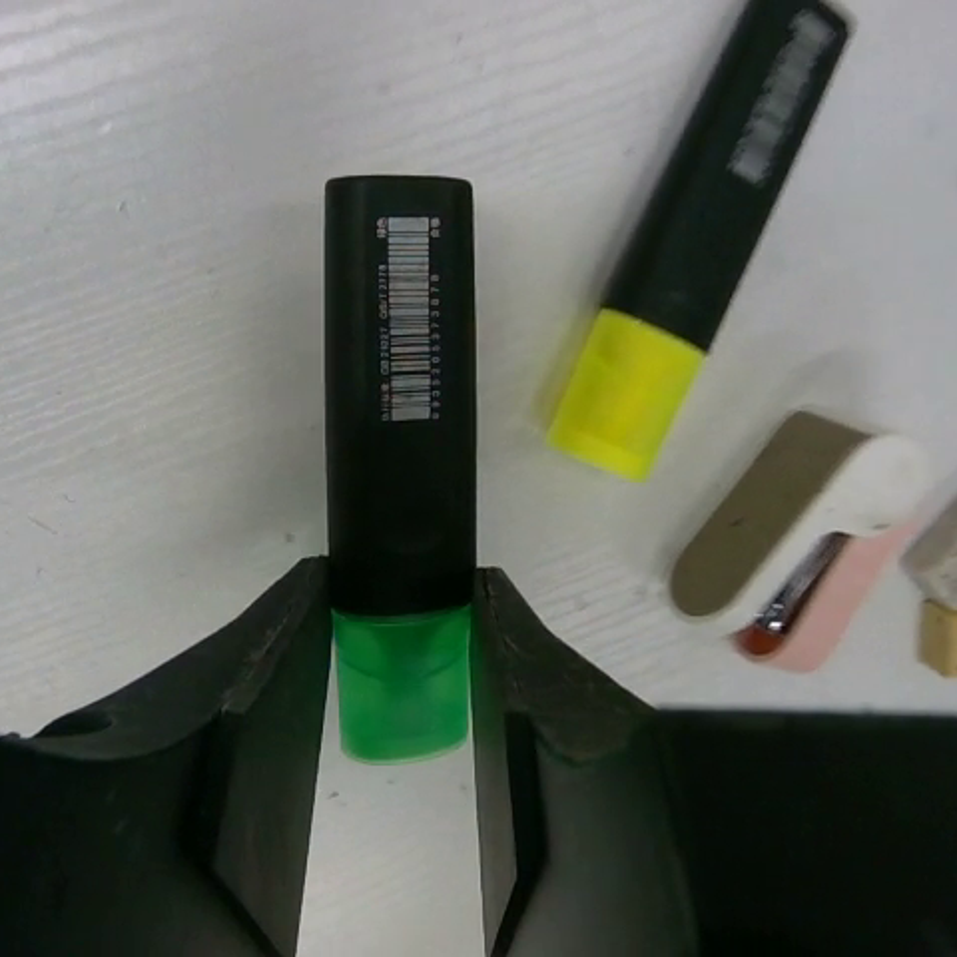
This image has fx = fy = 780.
Please, the length of the green highlighter at (397, 230), in meters? Reply in plain English.
=> The real-world length of the green highlighter at (397, 230) comes to approximately 0.102 meters.
Can I get the width of the green highlighter at (397, 230), in meters? Reply in plain English.
=> Side to side, the width of the green highlighter at (397, 230) is about 0.026 meters.
how far the yellow-ended highlighter at (688, 250) from the green highlighter at (397, 230)
I need it in meters. Reply in plain English.
=> A string stretched from the yellow-ended highlighter at (688, 250) to the green highlighter at (397, 230) would measure 0.070 meters.
